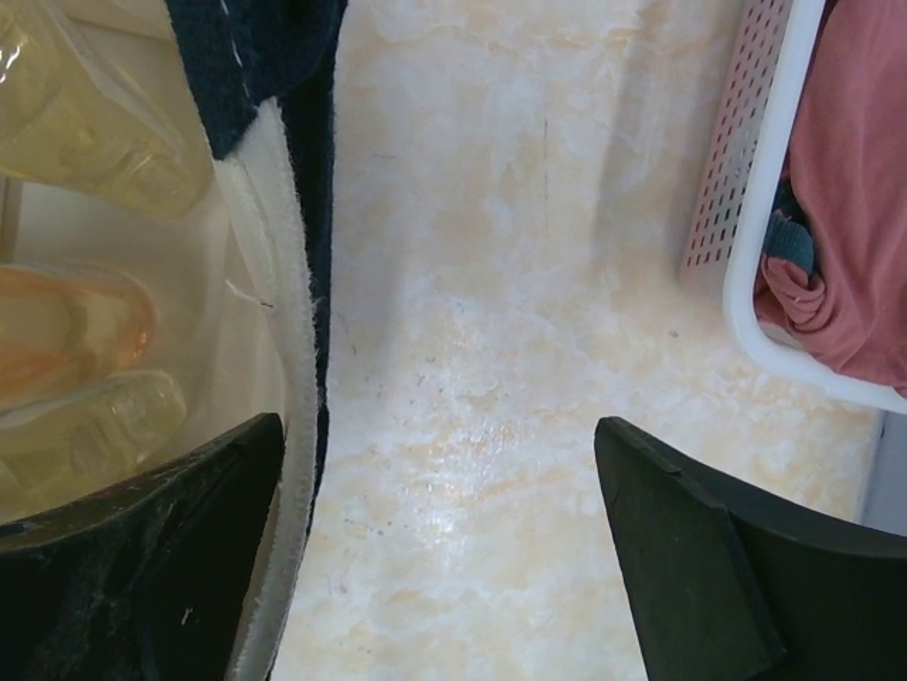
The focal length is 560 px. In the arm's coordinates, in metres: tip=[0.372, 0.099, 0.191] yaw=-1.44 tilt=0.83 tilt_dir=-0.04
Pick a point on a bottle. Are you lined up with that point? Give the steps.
Bottle: at (133, 410)
Spot straight below the gripper: (385, 360)
Offset right in the image: about -0.118 m
Offset up in the image: about -0.017 m
Image right, in the arm's axes = (cos(yaw), sin(yaw)) = (cos(-1.44), sin(-1.44)) = (0.130, -0.991)
Image up, in the arm's axes = (-sin(yaw), cos(yaw)) = (0.991, 0.130)
Move = offset right * image right + offset up * image up = -0.118 * (0.130, -0.991) + (-0.017) * (0.991, 0.130) = (-0.032, 0.115) m
Goal = tip + move = (0.372, 0.099) + (-0.032, 0.115) = (0.340, 0.214) m
Distance to move = sqrt((-0.032)^2 + 0.115^2) = 0.119 m
Lined up (within 0.02 m)? 0.119 >= 0.02, so no
